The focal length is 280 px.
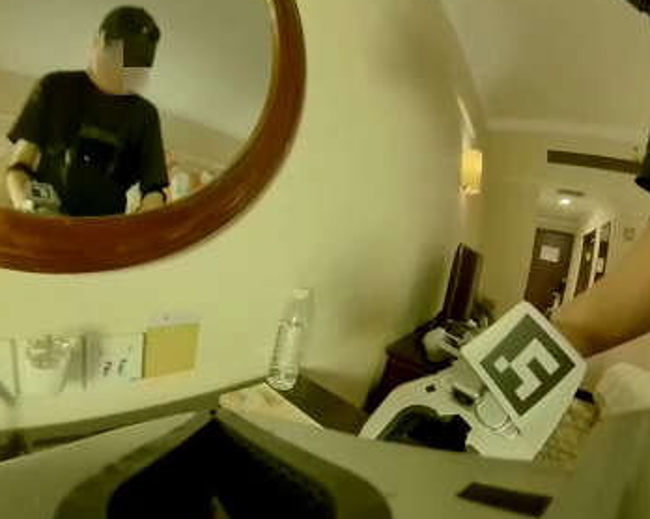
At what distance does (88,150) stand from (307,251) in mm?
500

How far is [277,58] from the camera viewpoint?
1.627 ft

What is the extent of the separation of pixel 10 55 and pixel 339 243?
2.536 feet

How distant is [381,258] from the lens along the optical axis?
1.064m

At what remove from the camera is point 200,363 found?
463 millimetres

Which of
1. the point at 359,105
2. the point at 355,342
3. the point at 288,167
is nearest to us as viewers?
the point at 288,167

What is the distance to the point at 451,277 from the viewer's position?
1447 mm

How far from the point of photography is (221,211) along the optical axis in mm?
417

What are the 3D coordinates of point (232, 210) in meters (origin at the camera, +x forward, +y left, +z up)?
(0.437, 0.145, 0.082)

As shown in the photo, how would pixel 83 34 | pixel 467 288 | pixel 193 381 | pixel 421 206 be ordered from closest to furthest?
pixel 83 34, pixel 193 381, pixel 421 206, pixel 467 288

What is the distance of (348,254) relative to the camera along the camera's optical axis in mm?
845

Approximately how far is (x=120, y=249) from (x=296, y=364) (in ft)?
1.436

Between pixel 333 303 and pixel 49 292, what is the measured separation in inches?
27.25

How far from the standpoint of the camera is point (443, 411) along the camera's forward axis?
0.771 feet

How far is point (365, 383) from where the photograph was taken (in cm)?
123.4

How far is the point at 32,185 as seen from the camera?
7.77 inches

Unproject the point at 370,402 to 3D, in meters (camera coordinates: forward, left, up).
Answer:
(1.364, -0.257, -0.686)

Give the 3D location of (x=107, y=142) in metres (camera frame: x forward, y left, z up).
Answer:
(0.268, 0.260, 0.157)

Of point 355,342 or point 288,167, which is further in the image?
point 355,342

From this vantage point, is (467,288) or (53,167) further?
(467,288)

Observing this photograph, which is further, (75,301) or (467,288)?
(467,288)

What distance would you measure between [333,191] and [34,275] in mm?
655

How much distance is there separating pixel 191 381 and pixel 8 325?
0.331 metres
